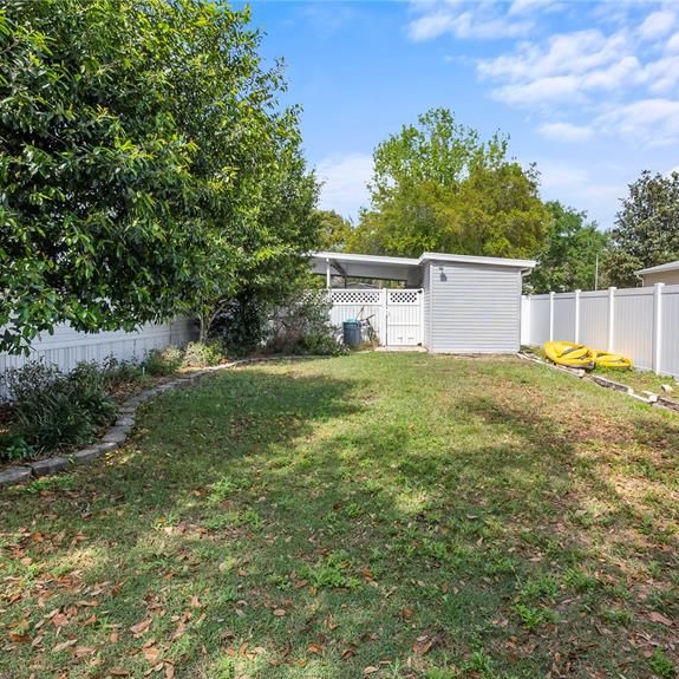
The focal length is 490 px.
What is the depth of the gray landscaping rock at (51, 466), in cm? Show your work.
Opposite edges: (31, 471), (71, 460)
Real span ≈ 32.3 cm
Apparent span = sqrt((71 - 31)^2 + (471 - 460)^2) = 41 px
Depth = focal length * real span / apparent span = 490 * 32.3 / 41 = 386.0 cm
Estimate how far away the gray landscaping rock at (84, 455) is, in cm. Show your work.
Opposite edges: (65, 462), (112, 444)
Real span ≈ 42.4 cm
Apparent span = sqrt((112 - 65)^2 + (462 - 444)^2) = 50 px
Depth = focal length * real span / apparent span = 490 * 42.4 / 50 = 415.5 cm
